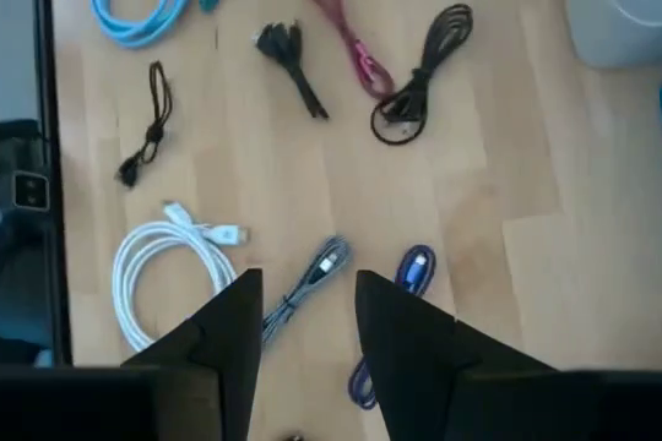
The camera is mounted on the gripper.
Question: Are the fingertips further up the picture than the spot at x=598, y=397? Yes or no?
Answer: Yes

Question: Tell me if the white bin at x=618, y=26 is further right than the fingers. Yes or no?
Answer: Yes

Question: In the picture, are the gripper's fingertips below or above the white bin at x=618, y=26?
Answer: Below

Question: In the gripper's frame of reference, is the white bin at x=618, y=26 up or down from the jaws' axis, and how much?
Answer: Up 8.3 centimetres

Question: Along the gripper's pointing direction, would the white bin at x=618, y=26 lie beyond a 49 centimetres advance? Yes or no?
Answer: No

